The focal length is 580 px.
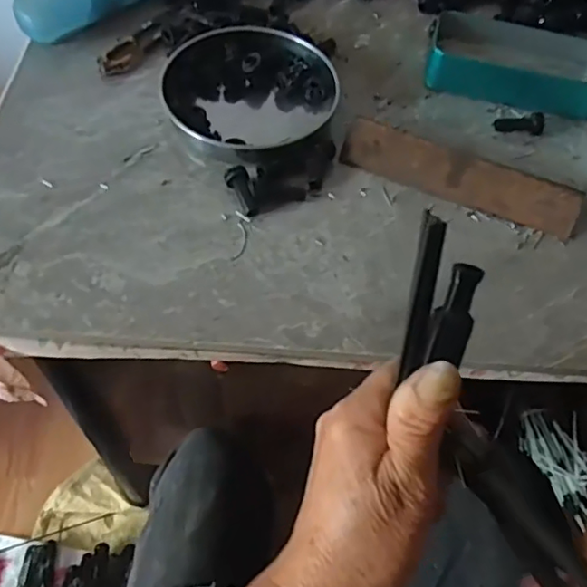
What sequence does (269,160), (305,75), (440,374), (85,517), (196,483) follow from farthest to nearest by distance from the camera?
(85,517)
(196,483)
(305,75)
(269,160)
(440,374)

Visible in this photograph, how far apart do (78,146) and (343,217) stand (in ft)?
0.704

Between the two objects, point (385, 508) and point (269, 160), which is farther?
point (269, 160)

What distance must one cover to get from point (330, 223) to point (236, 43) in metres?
0.194

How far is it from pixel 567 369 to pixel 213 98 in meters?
0.355

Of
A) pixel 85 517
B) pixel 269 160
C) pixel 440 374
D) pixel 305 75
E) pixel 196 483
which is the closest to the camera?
pixel 440 374

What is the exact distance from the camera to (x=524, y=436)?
44.38 inches

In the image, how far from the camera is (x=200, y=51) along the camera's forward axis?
1.610ft

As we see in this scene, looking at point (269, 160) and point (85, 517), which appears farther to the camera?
point (85, 517)

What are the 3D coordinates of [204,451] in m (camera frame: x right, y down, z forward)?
(-0.087, 0.155, 0.566)

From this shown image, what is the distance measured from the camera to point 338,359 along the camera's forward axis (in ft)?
1.219

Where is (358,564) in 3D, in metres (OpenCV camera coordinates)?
(0.026, 0.109, 0.233)

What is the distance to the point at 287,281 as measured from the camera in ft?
1.298

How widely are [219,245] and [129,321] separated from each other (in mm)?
83

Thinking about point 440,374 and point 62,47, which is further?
point 62,47

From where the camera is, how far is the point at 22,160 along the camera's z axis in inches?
17.30

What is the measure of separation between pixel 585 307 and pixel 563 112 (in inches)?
8.23

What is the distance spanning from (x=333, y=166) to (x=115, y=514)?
813 millimetres

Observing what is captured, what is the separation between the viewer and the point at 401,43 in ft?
1.814

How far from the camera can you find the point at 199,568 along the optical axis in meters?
0.472

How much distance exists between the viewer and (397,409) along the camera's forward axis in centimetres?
24.0

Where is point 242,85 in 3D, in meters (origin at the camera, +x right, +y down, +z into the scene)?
(-0.044, -0.177, 0.493)

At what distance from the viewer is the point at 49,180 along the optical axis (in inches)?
16.92
